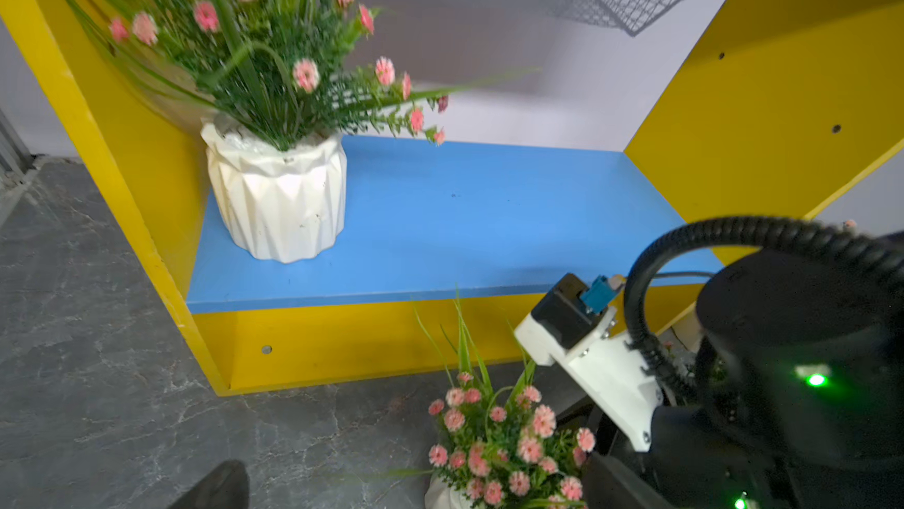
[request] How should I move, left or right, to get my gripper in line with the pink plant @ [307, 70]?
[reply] Left
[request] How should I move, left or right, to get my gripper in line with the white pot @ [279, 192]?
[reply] Left
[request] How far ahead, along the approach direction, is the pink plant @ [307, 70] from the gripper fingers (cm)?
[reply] 10.2 cm
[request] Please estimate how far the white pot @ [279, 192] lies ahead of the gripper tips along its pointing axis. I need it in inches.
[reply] 6.1 in
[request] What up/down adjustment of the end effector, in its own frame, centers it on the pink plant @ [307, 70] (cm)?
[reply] 9.5 cm up
